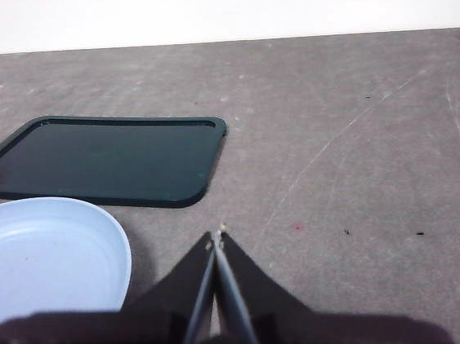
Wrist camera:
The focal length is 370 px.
<question>In the direction the gripper is pointing, how far off is the black tray at pixel (140, 162)? [inches]</question>
<answer>10.3</answer>
<question>In the direction the gripper is pointing, how far off is the plate at pixel (41, 254)? [inches]</question>
<answer>6.0</answer>
<question>What's the sideways correction so the jaws line up with the plate at pixel (41, 254)? [inches] Count left as positive.</question>
<answer>5.6</answer>
